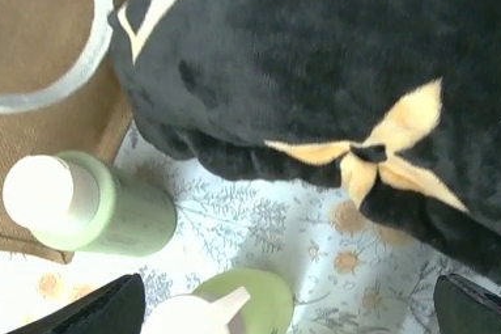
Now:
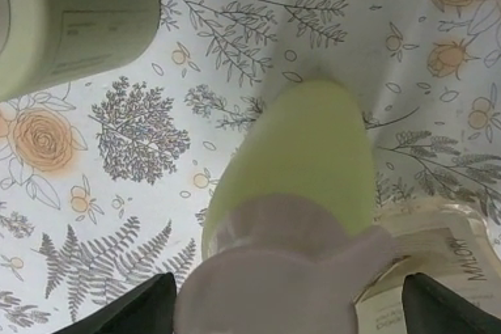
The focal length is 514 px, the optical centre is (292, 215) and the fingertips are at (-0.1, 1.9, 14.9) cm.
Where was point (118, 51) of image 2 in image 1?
[146, 241]
